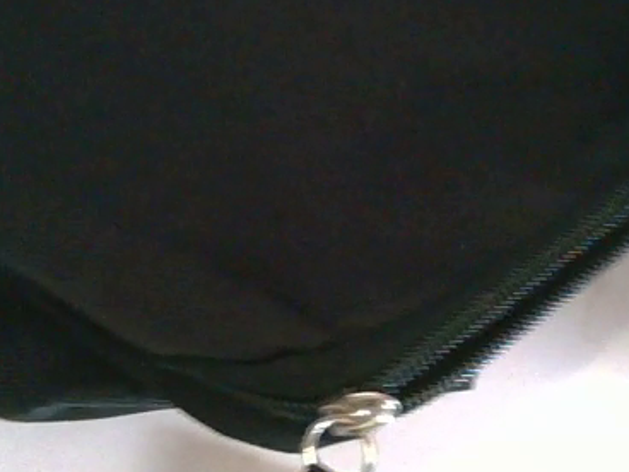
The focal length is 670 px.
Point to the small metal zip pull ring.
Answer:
(352, 419)

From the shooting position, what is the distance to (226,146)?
0.647 feet

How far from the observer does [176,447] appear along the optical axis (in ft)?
0.613

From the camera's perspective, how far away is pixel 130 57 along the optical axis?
20.1cm

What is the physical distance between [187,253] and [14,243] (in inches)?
1.85

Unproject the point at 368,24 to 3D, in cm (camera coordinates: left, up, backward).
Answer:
(-1.6, 6.4, -20.6)

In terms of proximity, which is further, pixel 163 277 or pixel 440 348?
pixel 163 277

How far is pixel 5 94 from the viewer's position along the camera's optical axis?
0.195 m

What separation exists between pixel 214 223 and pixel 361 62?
6.6cm

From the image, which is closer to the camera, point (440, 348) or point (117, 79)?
point (440, 348)

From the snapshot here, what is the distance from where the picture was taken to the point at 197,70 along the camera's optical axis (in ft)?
0.661

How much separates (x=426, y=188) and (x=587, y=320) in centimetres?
7.8

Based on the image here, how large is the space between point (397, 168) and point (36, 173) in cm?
10.2

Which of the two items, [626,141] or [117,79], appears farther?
[117,79]

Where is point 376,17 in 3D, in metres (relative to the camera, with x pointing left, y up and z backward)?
(-0.019, 0.066, -0.207)

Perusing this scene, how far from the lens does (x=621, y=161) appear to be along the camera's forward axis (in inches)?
6.37

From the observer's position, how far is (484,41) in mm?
201

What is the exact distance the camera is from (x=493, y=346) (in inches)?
5.28
